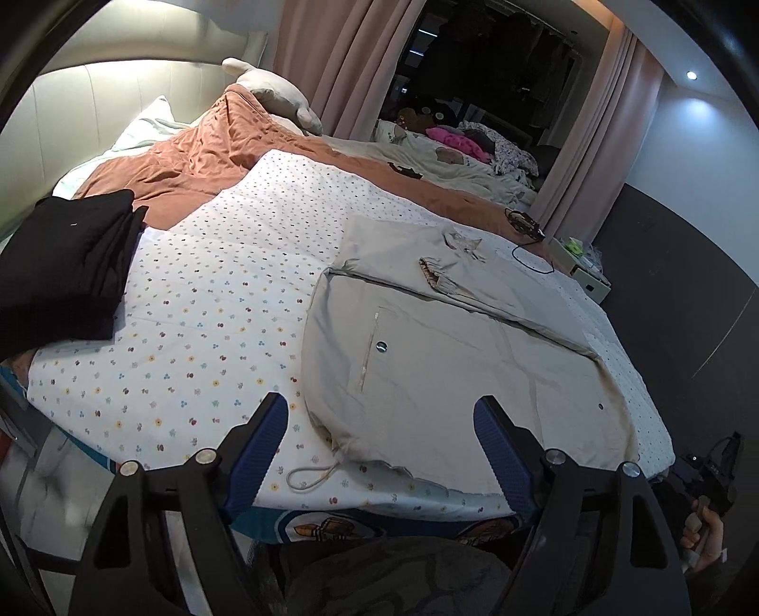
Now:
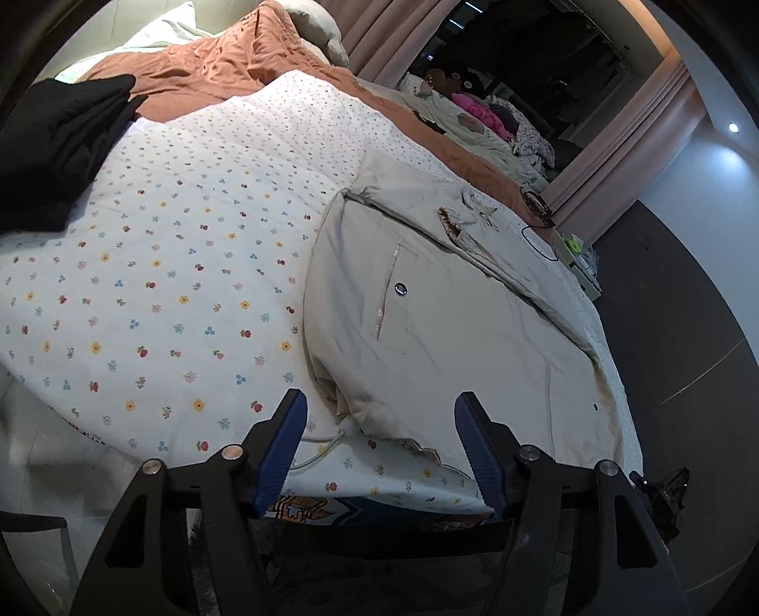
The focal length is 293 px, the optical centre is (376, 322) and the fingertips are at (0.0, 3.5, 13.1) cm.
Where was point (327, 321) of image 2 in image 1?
[316, 386]
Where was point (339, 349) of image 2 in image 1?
[326, 404]
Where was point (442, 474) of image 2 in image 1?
[425, 487]
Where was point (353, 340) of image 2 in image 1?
[339, 396]
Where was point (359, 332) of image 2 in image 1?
[345, 389]
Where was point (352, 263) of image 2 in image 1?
[338, 333]
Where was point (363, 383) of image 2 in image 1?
[344, 425]
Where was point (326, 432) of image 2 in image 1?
[326, 463]
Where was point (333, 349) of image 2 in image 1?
[321, 405]
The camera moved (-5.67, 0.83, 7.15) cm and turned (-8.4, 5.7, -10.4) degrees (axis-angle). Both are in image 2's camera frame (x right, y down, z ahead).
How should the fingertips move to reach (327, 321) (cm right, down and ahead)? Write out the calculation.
In image 1: (316, 386)
Lens distortion: small
Corrected for the turn = (316, 386) rotated by (8.4, -5.7, 10.4) degrees = (280, 329)
Shift in x = 280 - 327 = -47 px
Pixels from centre = 280 - 376 = -96 px
Depth = (focal length * move right - pixels from centre * move ahead) / shift = (293 * (-5.67) - (-96) * 7.15) / (-47) = (-1661.31 - (-686.4)) / (-47) = -974.91 / (-47) = 20.7 cm
Right of the camera = (x - centre x) * depth / focal length = (327 - 376) * 20.7 / 293 = -3.5 cm
Down from the camera = (y - centre y) * depth / focal length = (321 - 322) * 20.7 / 293 = -0.1 cm
Offset = (right, down, depth) - fingertips = (-3.5, -0.1, 20.7) - (0.0, 3.5, 13.1) = (-3.5, -3.6, 7.6) cm
Between the fingers? no
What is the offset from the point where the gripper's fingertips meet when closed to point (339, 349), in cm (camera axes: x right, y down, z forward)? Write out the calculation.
In image 1: (326, 404)
Lens distortion: small
Corrected for the turn = (326, 404) rotated by (8.4, -5.7, 10.4) degrees = (287, 348)
Shift in x = 287 - 339 = -52 px
Pixels from centre = 287 - 376 = -89 px
Depth = (focal length * move right - pixels from centre * move ahead) / shift = (293 * (-5.67) - (-89) * 7.15) / (-52) = (-1661.31 - (-636.35)) / (-52) = -1024.96 / (-52) = 19.7 cm
Right of the camera = (x - centre x) * depth / focal length = (339 - 376) * 19.7 / 293 = -2.5 cm
Down from the camera = (y - centre y) * depth / focal length = (349 - 322) * 19.7 / 293 = 1.8 cm
Offset = (right, down, depth) - fingertips = (-2.5, 1.8, 19.7) - (0.0, 3.5, 13.1) = (-2.5, -1.7, 6.6) cm
Between the fingers? no
